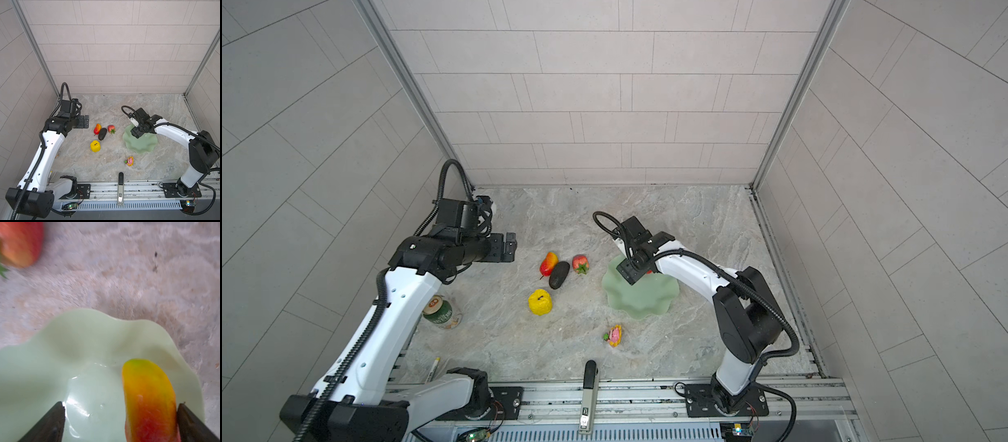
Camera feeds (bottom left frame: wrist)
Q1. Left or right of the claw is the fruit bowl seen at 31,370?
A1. left

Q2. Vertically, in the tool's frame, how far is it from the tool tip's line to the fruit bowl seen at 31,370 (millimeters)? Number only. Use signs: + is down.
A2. -6

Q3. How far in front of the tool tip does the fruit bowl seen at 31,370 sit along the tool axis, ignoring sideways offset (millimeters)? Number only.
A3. 35

